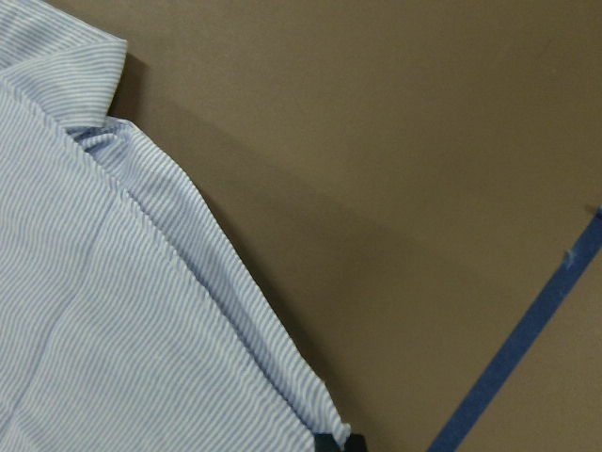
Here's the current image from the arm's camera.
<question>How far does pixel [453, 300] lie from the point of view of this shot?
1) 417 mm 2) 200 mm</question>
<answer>2)</answer>
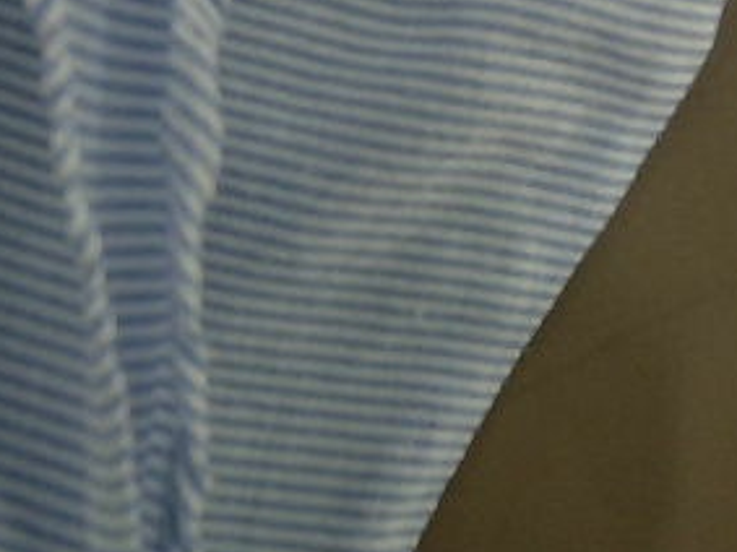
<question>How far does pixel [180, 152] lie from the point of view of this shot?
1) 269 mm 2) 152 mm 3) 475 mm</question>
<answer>2)</answer>
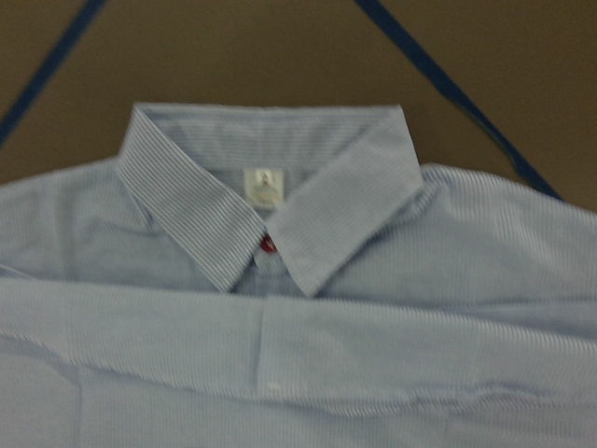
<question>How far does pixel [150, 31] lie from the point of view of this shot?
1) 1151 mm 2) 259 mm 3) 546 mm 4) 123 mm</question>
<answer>2)</answer>
